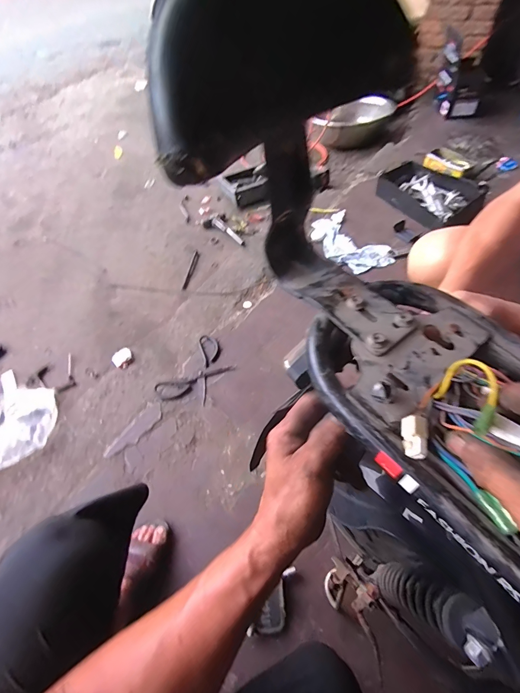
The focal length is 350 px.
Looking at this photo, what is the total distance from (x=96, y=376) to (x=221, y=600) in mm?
916

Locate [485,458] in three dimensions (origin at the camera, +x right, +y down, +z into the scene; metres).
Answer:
(0.129, 0.064, 0.198)

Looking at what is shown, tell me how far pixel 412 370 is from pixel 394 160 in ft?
5.15

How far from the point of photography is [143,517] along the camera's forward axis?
71.9 centimetres

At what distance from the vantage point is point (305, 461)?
25.6cm

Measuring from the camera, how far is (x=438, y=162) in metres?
1.41

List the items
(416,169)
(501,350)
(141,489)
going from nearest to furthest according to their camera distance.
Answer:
(501,350) < (141,489) < (416,169)

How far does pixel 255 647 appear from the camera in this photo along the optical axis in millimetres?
603

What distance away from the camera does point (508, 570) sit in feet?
0.62

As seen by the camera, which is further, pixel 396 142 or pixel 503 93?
pixel 503 93

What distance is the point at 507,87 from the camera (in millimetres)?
1854

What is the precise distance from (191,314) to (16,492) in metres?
0.65

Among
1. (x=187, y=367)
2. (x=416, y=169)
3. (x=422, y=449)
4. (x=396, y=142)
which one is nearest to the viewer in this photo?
(x=422, y=449)

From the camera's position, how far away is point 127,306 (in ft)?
4.03

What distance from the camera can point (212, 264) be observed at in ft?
4.28

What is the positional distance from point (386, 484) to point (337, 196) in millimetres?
1319

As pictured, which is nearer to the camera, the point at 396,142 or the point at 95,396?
the point at 95,396

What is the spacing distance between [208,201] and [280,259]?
1436mm

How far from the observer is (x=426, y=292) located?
30.2 centimetres

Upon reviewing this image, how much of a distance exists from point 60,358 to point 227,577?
1.02 m

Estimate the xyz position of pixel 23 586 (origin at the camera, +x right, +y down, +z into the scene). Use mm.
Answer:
(-201, 204, 295)

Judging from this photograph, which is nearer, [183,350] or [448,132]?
[183,350]

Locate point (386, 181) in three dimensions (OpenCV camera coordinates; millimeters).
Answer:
(496, -645, 1354)
